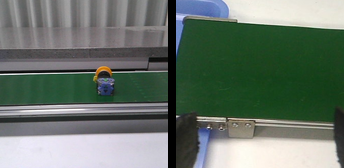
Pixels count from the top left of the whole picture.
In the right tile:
How much distance separates the camera from the spot at (308,15) (inches)? Roughly is fine. Number only. Answer: 19
closer to camera: the spot at (203,0) or the spot at (280,105)? Answer: spot at (280,105)
How much distance lies between the spot at (203,0) and the spot at (342,144), point to point (inches)? Roughly is fine. Number only. Answer: 15
Compare the depth of the spot at (342,144) and the spot at (237,63); which is closer to the camera? Answer: spot at (342,144)
How do the spot at (260,85) and the spot at (254,12) compare, which is closer to the camera? Answer: spot at (260,85)
